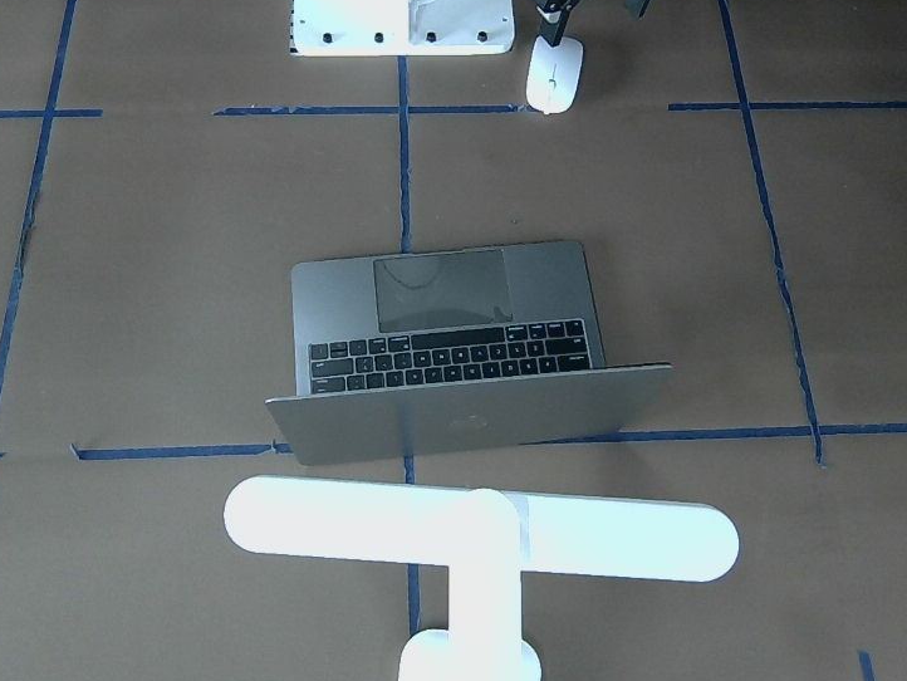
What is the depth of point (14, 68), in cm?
99.8
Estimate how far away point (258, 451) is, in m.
0.825
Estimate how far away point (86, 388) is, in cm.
84.6
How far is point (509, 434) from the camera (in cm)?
84.2
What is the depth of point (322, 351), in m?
0.858
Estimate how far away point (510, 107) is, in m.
1.007
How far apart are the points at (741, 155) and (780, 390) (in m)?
0.288
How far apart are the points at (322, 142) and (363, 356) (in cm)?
27.2
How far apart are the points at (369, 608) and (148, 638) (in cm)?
19.2
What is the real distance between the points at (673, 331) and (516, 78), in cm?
35.6
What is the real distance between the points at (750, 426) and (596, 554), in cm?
44.6
